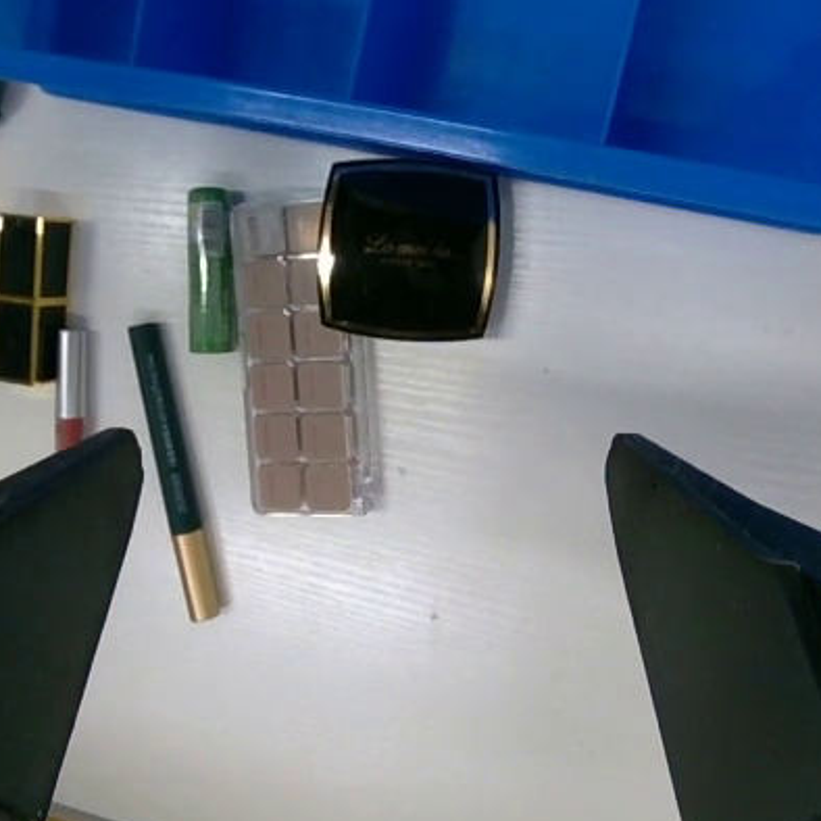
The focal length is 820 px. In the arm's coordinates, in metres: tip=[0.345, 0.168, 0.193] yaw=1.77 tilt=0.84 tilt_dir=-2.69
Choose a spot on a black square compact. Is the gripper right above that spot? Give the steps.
Black square compact: pixel (409, 249)
Going straight down, the gripper lands at: (516, 365)
Error right in the picture ≈ -0.035 m
Error up in the picture ≈ 0.045 m
Picture right, in the arm's axes = (cos(yaw), sin(yaw)) = (cos(1.77), sin(1.77)) = (-0.198, 0.980)
Picture up, in the arm's axes = (-sin(yaw), cos(yaw)) = (-0.980, -0.198)
Move = error right × picture right + error up × picture up = -0.035 × (-0.198, 0.980) + 0.045 × (-0.980, -0.198) = (-0.037, -0.043) m
Goal = tip + move = (0.345, 0.168) + (-0.037, -0.043) = (0.308, 0.125) m
Length of the move = √((-0.037)² + (-0.043)²) = 0.057 m
Lined up (within 0.02 m)? 0.057 ≥ 0.02, so no
